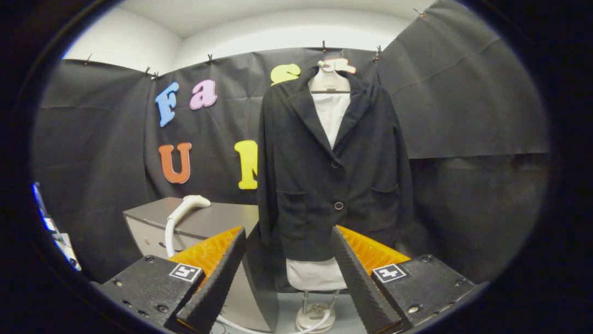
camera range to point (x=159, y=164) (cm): 98.6
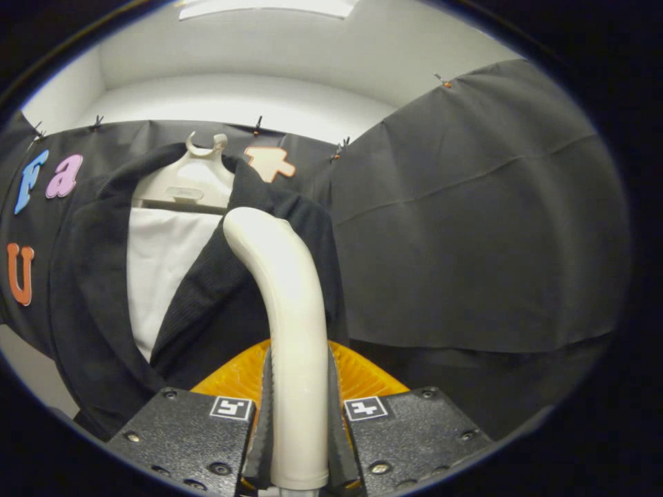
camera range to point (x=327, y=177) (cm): 92.2
